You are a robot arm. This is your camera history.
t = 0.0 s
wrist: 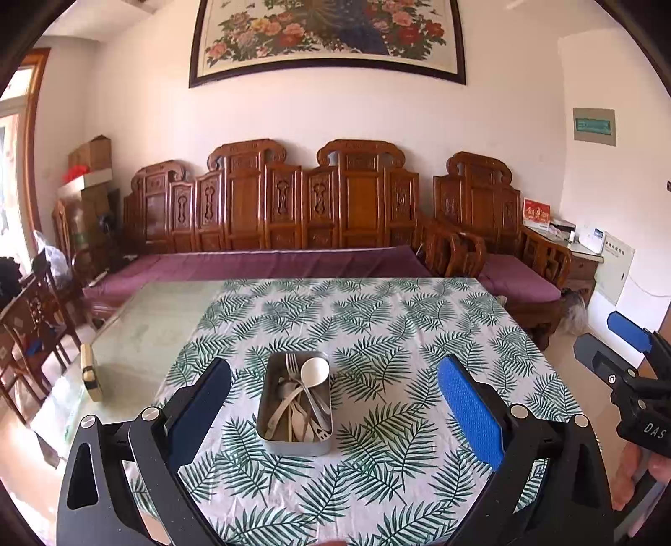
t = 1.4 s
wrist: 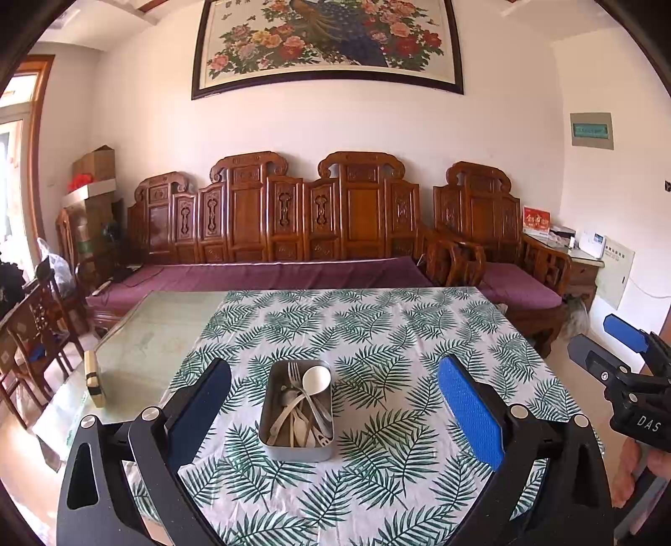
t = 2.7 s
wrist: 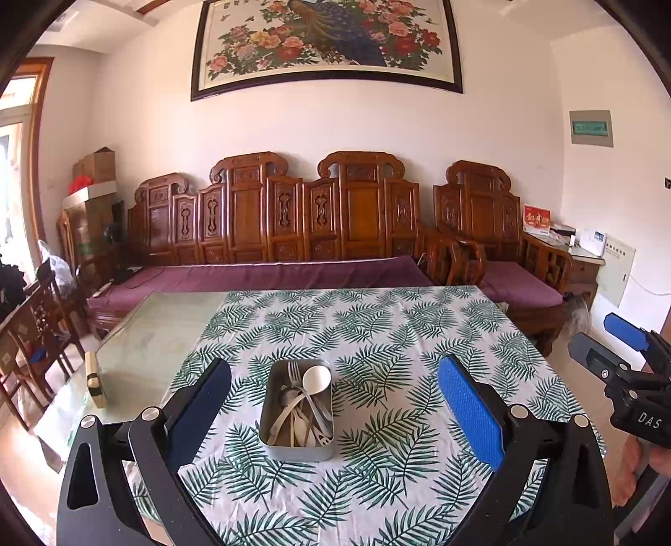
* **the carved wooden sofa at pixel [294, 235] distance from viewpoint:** 151.1 cm.
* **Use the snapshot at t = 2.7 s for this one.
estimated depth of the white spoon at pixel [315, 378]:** 49.1 cm.
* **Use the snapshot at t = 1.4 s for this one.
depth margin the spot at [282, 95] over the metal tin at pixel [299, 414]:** 83.0 cm.
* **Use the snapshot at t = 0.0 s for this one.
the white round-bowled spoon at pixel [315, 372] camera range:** 48.5 cm.
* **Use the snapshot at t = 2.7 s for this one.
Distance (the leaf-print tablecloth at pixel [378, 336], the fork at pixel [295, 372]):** 26.0 cm.
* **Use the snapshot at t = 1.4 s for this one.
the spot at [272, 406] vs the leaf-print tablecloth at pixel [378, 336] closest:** The spot at [272, 406].
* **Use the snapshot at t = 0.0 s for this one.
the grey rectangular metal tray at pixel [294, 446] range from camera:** 33.4 cm.
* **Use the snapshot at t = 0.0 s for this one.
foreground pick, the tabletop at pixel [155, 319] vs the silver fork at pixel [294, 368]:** The silver fork.
